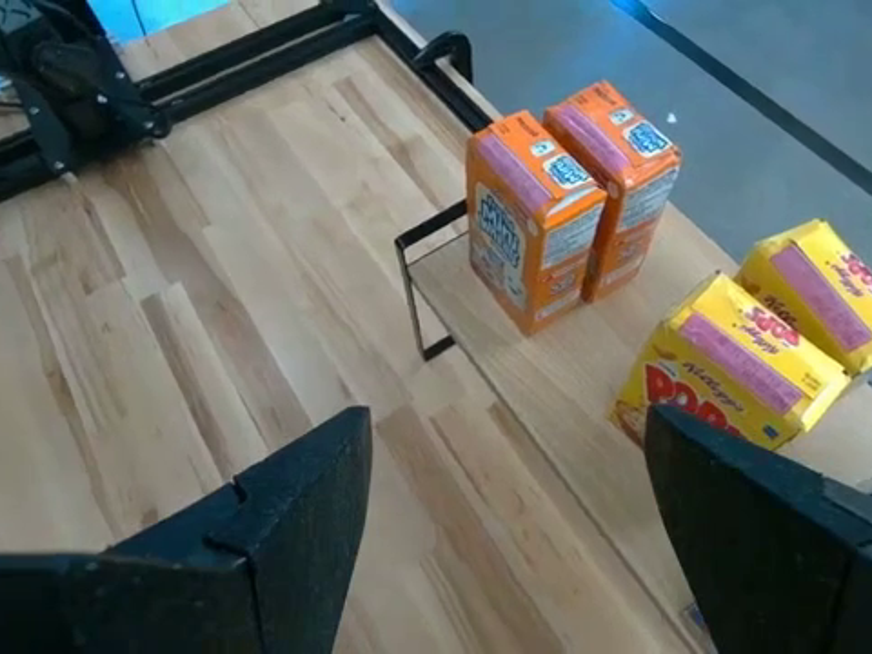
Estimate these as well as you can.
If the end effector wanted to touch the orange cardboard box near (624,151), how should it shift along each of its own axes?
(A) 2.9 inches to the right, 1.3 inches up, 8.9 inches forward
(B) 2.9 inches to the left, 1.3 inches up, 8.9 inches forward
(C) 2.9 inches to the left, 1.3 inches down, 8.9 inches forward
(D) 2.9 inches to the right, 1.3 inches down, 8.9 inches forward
(A)
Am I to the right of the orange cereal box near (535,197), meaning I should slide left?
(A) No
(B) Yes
(A)
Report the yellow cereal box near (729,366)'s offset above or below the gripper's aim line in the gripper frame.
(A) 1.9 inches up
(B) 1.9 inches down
(B)
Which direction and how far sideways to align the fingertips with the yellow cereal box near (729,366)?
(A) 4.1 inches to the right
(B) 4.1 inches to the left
(A)
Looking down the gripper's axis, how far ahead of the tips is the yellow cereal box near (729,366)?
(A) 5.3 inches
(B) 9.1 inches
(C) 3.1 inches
(A)
